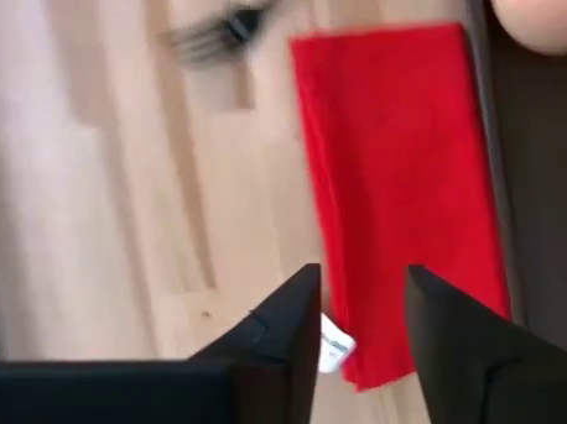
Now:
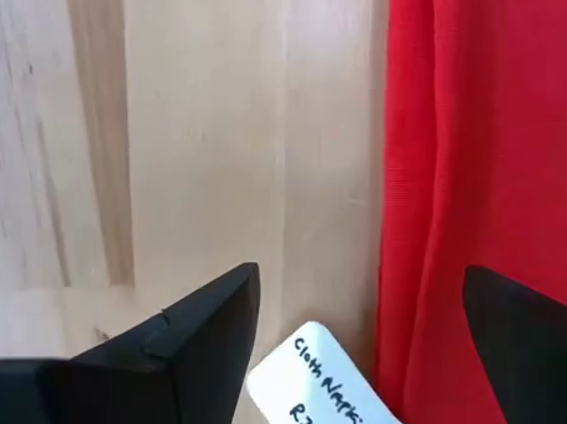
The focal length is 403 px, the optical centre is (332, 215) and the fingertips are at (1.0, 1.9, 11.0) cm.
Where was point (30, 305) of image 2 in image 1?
[173, 303]
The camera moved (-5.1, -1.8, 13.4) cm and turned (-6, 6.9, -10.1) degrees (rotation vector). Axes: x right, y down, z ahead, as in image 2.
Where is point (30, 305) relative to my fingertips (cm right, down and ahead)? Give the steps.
Same point in image 1: (173, 303)
Lens distortion: small
Without the rotation = (173, 303) rotated by (6, -6.9, 10.1) degrees = (107, 229)
Disparity in x = 107 - 30 = 77 px
Pixels from centre = 107 - 332 = -225 px
Depth = (focal length * move right - pixels from centre * move ahead) / disparity = (403 * (-5.1) - (-225) * 13.4) / 77 = (-2055.3 - (-3015)) / 77 = 959.7 / 77 = 12.5 cm
Right of the camera ≈ -9.5 cm
Down from the camera ≈ 2.9 cm
Offset = (right, down, depth) - fingertips = (-9.5, 2.9, 12.5) - (1.0, 1.9, 11.0) = (-10.5, 1.0, 1.5) cm
Would the fingertips close on that exact spot? no
